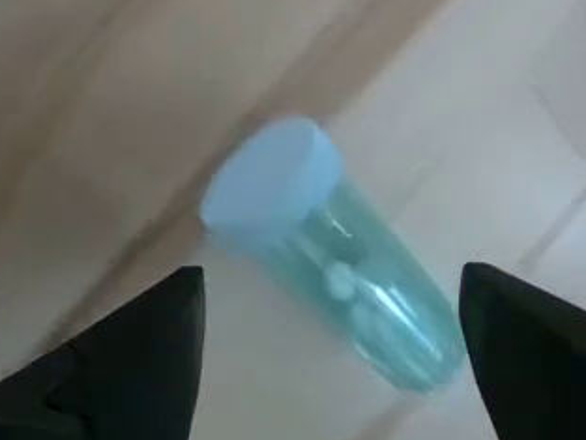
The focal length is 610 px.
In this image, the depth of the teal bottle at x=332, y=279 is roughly 5 in.
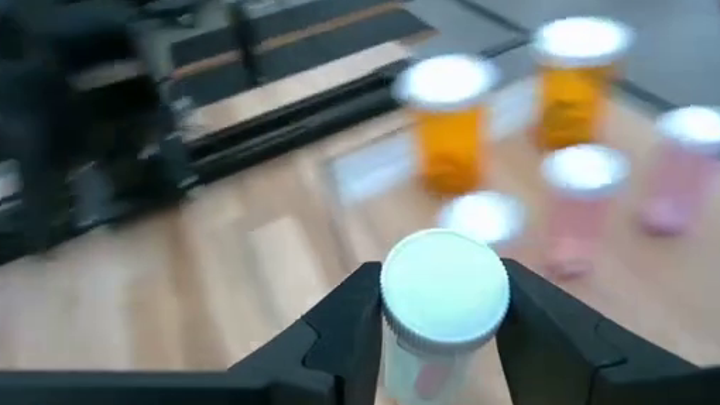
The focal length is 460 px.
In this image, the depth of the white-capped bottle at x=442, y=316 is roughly 3 in.
